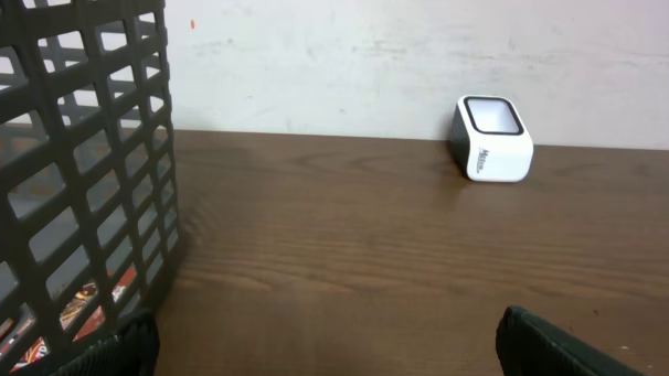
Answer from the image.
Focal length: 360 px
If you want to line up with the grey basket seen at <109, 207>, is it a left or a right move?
Left.
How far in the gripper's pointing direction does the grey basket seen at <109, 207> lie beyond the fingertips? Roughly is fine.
10 cm.
